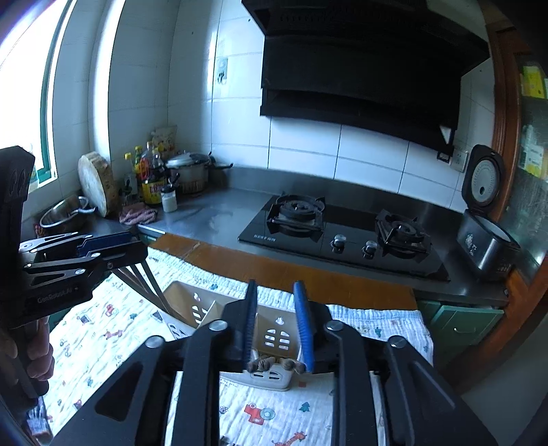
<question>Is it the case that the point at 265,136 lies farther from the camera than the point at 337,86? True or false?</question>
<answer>true</answer>
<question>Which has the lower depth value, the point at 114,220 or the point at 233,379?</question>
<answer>the point at 233,379</answer>
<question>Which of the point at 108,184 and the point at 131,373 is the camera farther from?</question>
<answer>the point at 108,184</answer>
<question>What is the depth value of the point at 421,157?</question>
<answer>0.758 m</answer>
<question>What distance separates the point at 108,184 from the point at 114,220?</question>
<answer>0.169 m</answer>
